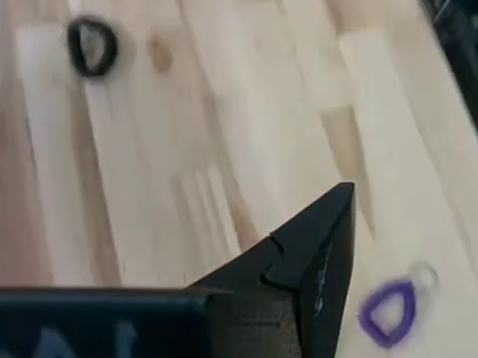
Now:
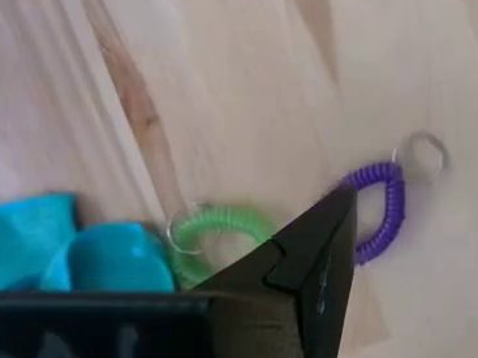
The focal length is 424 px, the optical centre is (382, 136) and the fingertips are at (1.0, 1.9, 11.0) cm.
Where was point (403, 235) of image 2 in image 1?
[415, 329]
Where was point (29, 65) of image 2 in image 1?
[182, 219]
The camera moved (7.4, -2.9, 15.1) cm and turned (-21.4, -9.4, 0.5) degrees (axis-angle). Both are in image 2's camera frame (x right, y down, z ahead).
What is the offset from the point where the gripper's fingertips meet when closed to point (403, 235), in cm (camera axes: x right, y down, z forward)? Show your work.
Match in image 1: (415, 329)
Lens distortion: small
With the camera's turn undone = (415, 329) rotated by (21.4, 9.4, -0.5) degrees = (482, 160)
Disparity in x = 482 - 403 = 79 px
Pixels from centre = 482 - 382 = 100 px
Depth = (focal length * move right - pixels from centre * move ahead) / disparity = (424 * 7.4 - 100 * 15.1) / 79 = (3137.6 - 1510) / 79 = 1627.6 / 79 = 20.6 cm
Right of the camera = (x - centre x) * depth / focal length = (403 - 382) * 20.6 / 424 = 1.0 cm
Down from the camera = (y - centre y) * depth / focal length = (235 - 136) * 20.6 / 424 = 4.8 cm
From the fingertips = (right, down, depth) - fingertips = (1.0, 4.8, 20.6) - (1.0, 1.9, 11.0) = (0.0, 2.9, 9.6) cm
Between the fingers? no
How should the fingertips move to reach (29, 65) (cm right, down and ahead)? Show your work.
Match in image 1: (182, 219)
Lens distortion: small
With the camera's turn undone = (182, 219) rotated by (21.4, 9.4, -0.5) degrees = (263, 60)
Disparity in x = 263 - 29 = 234 px
Pixels from centre = 263 - 382 = -119 px
Depth = (focal length * move right - pixels from centre * move ahead) / disparity = (424 * 7.4 - (-119) * 15.1) / 234 = (3137.6 - (-1796.9)) / 234 = 4934.5 / 234 = 21.1 cm
Right of the camera: about -17.9 cm
Down from the camera: about -3.6 cm
From the fingertips = (right, down, depth) - fingertips = (-17.9, -3.6, 21.1) - (1.0, 1.9, 11.0) = (-18.9, -5.5, 10.1) cm
Between the fingers? no
